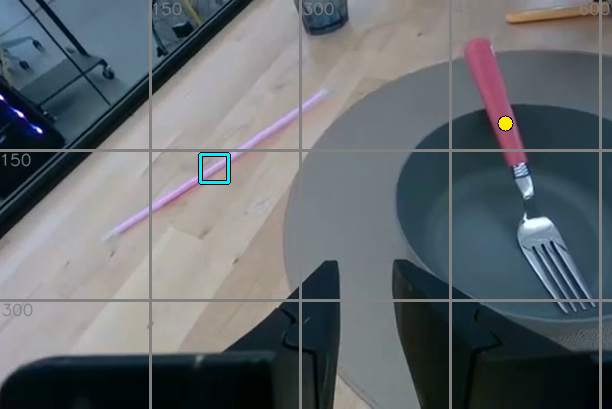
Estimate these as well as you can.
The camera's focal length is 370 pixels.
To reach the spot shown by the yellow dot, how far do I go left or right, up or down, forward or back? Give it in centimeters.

Right by 11.0 centimetres, up by 2.5 centimetres and forward by 16.0 centimetres.

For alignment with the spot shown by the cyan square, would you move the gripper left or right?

Left.

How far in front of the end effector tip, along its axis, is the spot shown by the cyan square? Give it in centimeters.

About 28.6 centimetres.

